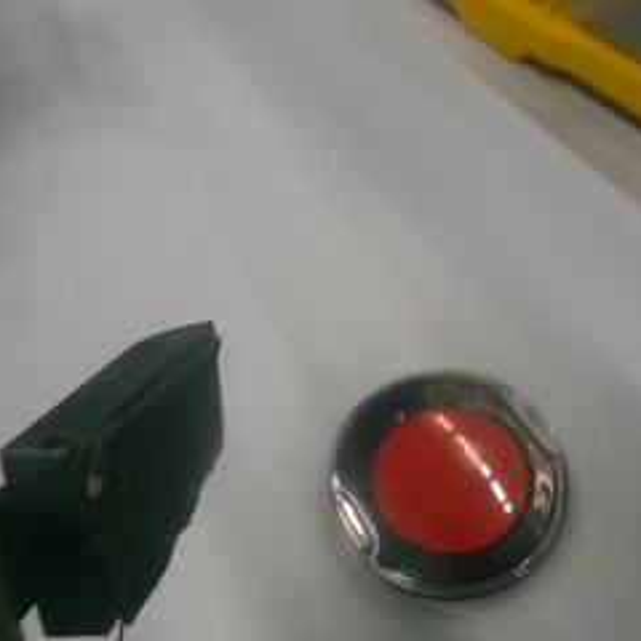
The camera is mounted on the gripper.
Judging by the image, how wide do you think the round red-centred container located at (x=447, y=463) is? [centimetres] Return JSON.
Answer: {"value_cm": 5.9}
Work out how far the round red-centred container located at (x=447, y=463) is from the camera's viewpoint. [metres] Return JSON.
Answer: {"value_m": 0.153}
